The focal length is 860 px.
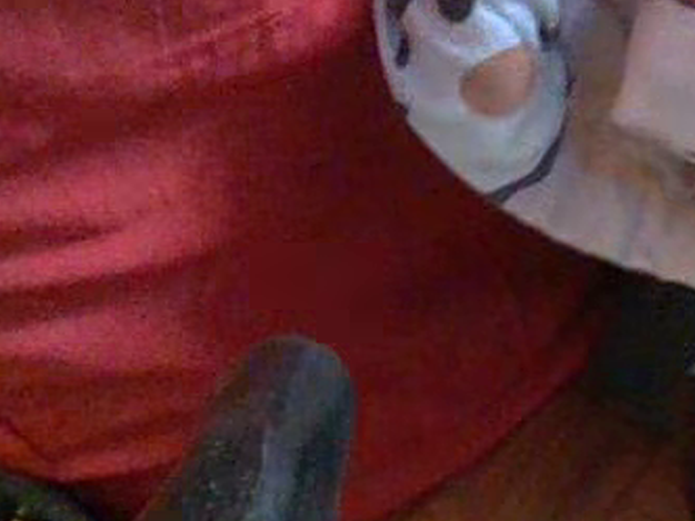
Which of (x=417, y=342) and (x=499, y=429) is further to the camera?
(x=499, y=429)

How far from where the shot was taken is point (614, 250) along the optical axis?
0.359m

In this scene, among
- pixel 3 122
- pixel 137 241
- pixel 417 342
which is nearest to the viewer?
pixel 3 122

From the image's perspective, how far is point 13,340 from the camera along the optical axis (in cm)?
30.2

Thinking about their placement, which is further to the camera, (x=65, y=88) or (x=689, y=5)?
(x=689, y=5)

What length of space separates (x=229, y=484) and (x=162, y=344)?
0.945 ft

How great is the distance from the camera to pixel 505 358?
0.577 m

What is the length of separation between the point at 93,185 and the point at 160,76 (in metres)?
0.042

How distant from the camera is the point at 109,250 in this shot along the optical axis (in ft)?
0.976

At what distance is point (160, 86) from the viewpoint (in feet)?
0.837

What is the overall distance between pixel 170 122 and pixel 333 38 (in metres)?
0.067

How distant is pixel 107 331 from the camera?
0.327 m

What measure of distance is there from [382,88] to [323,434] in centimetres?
27.2

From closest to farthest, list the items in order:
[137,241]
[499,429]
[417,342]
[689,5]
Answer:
[689,5] < [137,241] < [417,342] < [499,429]

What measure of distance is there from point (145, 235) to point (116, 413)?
104 mm

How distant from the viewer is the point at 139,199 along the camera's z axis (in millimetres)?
288

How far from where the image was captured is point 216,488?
69 millimetres

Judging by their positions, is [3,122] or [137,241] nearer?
[3,122]

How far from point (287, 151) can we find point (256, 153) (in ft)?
0.051

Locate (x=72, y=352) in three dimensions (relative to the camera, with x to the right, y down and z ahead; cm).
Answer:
(-10.1, 3.5, 32.3)

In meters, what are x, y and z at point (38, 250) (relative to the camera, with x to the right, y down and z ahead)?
(-0.095, -0.002, 0.276)

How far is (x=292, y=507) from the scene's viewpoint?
69mm

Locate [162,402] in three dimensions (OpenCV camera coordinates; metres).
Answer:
(-0.081, 0.063, 0.377)
